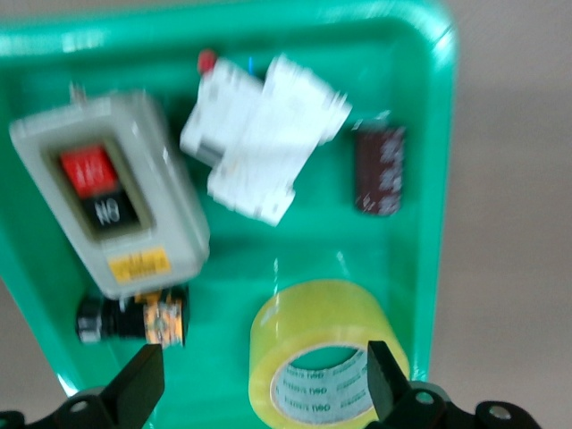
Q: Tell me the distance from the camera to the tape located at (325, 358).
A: 29.0 cm
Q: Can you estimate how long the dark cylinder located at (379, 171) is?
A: 5.1 cm
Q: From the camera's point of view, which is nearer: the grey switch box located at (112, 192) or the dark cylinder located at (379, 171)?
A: the grey switch box
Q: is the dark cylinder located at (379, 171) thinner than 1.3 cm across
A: no
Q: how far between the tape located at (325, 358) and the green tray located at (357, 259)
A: 9.9 cm
